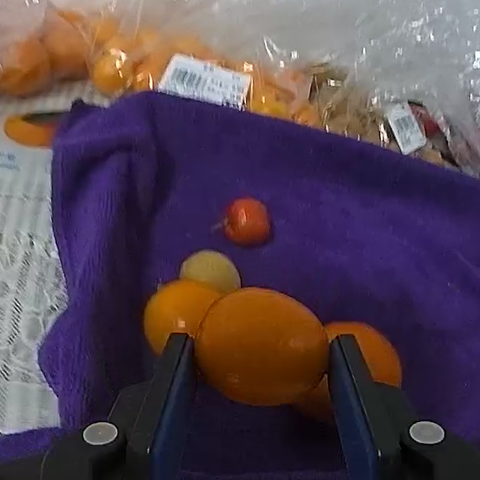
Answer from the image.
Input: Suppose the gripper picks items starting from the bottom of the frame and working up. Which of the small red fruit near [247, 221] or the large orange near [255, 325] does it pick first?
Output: the large orange
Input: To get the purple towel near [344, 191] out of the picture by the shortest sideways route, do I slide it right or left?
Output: right
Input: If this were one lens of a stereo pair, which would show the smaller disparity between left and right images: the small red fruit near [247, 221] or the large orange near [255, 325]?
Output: the small red fruit
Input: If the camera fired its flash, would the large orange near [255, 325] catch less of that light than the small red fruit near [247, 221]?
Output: no
